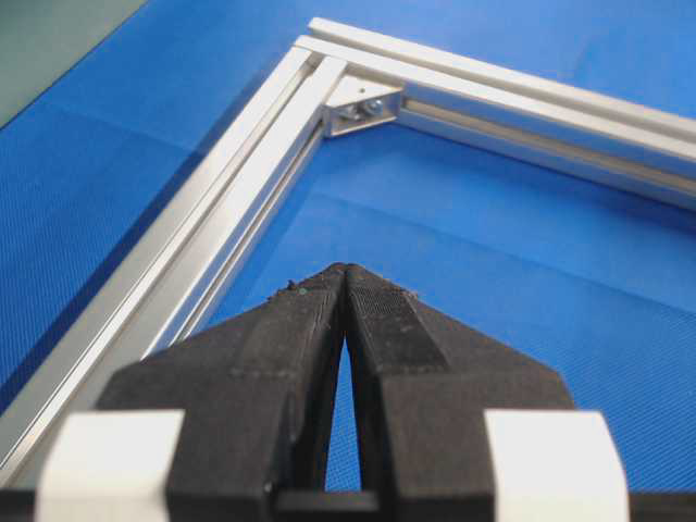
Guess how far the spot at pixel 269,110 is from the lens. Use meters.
0.315
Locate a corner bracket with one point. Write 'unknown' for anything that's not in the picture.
359,107
